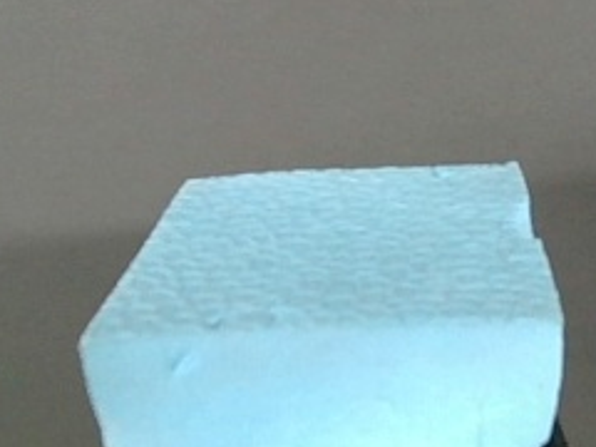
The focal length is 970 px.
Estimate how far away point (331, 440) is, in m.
0.12
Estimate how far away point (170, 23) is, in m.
0.31
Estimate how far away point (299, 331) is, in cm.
11.2
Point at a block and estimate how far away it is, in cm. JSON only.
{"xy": [324, 353], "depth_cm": 11.3}
